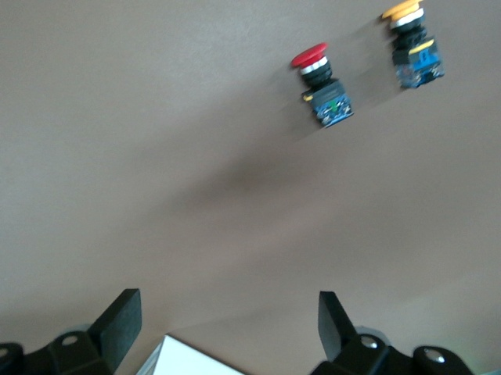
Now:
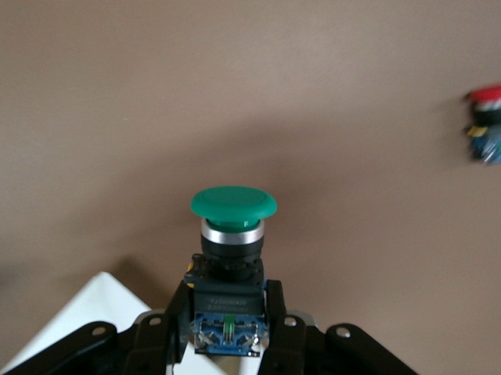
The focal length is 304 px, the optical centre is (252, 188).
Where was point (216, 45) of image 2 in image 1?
[30, 72]
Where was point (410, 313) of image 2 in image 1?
[312, 287]
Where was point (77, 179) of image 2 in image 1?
out of view
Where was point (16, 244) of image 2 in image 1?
out of view
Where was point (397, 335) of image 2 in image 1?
[306, 309]
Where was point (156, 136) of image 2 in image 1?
[8, 174]
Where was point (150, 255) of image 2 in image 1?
[48, 286]
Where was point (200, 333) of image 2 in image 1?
moved
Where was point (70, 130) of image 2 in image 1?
out of view
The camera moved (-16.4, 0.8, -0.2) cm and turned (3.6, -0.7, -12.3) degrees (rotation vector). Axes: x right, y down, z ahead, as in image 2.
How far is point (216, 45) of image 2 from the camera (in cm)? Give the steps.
Same point in image 1: (30, 72)
Lens distortion: small
With the camera's turn undone = (30, 72) rotated by (-3.6, 0.7, 12.3) degrees = (68, 52)
Disparity in x = 68 − 216 = -148 px
Pixels from centre = 68 − 252 = -184 px
Depth = (focal length × move right − pixels from centre × move ahead) ÷ disparity = (304 × (-16.4) − (-184) × (-0.2)) ÷ (-148) = (-4985.6 − 36.8) ÷ (-148) = -5022.4 ÷ (-148) = 33.9 cm
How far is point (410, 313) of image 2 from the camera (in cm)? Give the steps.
Same point in image 1: (312, 287)
Lens distortion: small
With the camera's turn undone = (312, 287) rotated by (-3.6, 0.7, 12.3) degrees = (292, 320)
Disparity in x = 292 − 410 = -118 px
Pixels from centre = 292 − 252 = 40 px
Depth = (focal length × move right − pixels from centre × move ahead) ÷ disparity = (304 × (-16.4) − 40 × (-0.2)) ÷ (-118) = (-4985.6 − (-8)) ÷ (-118) = -4977.6 ÷ (-118) = 42.2 cm
